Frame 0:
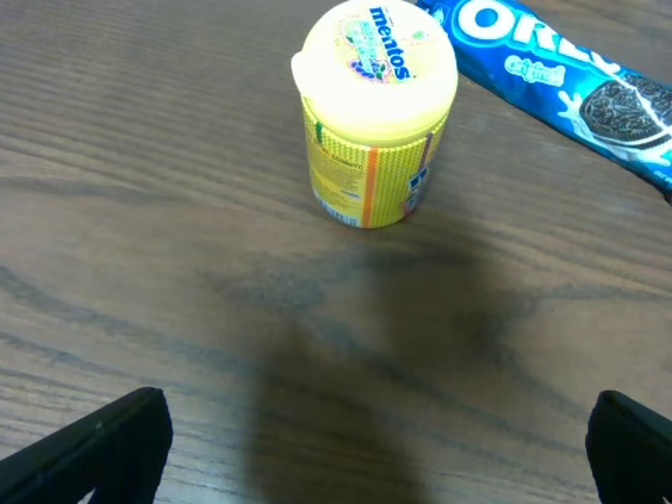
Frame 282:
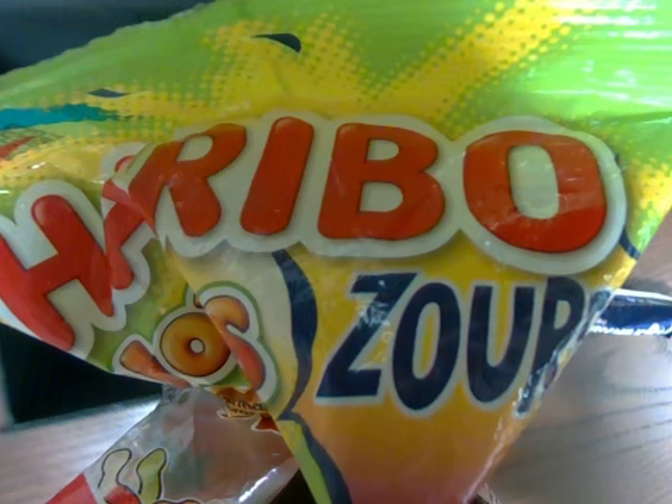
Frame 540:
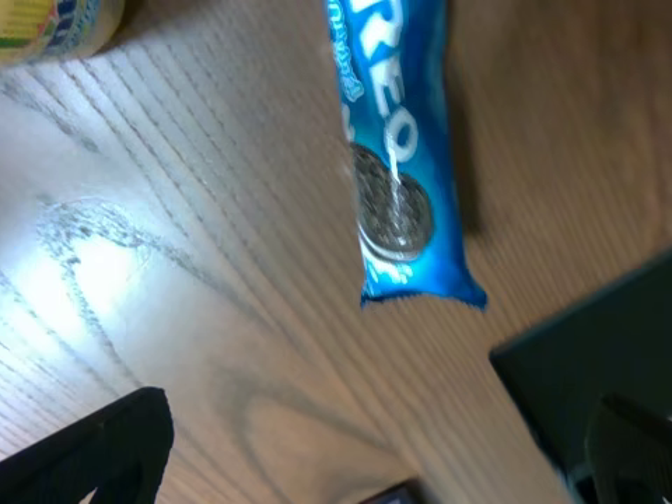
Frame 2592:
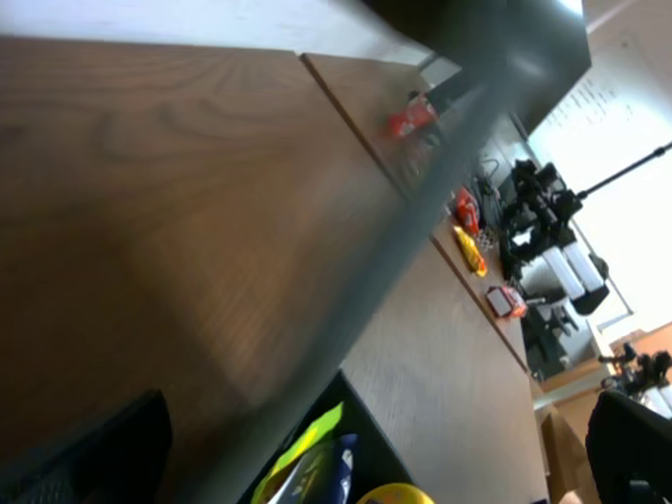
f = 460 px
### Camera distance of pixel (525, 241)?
1399 mm.

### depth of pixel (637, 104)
3022 mm.

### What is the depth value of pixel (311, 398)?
259 mm.

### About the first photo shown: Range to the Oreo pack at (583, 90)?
217 mm.

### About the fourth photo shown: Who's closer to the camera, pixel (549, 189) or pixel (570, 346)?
Pixel (549, 189).

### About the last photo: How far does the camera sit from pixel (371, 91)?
1141 mm.

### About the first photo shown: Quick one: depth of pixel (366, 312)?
211 mm.

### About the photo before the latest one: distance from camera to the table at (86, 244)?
200 mm.

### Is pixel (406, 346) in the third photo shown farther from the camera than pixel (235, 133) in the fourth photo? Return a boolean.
False

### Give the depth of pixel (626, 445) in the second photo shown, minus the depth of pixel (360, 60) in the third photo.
235 mm.

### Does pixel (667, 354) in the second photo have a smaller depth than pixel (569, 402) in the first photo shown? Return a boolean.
False

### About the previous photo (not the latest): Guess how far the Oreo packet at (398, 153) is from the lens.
147 mm.

